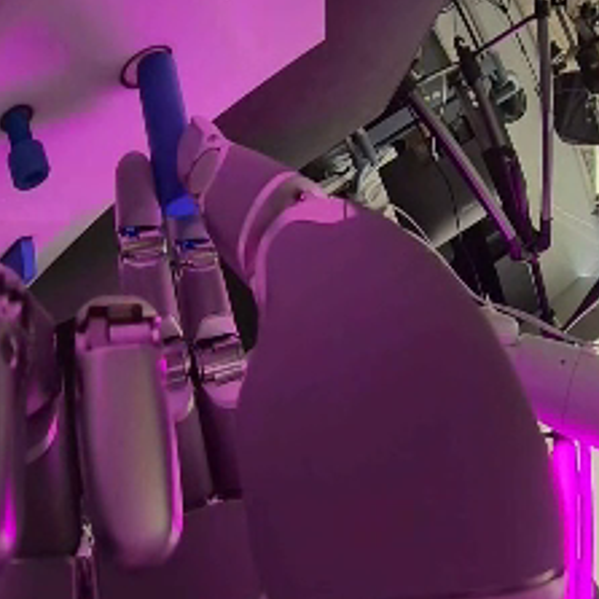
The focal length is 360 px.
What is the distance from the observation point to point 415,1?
0.774 ft

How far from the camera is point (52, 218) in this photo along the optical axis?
0.175 meters

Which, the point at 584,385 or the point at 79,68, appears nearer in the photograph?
the point at 79,68

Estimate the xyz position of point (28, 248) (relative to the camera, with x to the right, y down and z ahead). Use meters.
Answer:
(-0.151, -0.022, 0.166)

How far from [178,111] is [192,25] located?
3.1 cm

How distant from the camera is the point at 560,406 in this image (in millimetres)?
371

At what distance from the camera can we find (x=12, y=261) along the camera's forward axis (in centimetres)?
16.2

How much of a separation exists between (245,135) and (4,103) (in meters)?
0.234

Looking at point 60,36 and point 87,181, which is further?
point 87,181

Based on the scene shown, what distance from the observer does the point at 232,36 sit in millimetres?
148

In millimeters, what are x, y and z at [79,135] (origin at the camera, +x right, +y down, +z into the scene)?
(-93, -55, 129)

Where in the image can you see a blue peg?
(165,116)

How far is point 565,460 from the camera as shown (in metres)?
0.541

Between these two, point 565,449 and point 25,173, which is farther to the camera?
point 565,449

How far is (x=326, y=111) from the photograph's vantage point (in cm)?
39.2

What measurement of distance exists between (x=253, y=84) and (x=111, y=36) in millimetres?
128

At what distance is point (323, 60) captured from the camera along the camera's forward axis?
257mm

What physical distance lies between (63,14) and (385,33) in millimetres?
267
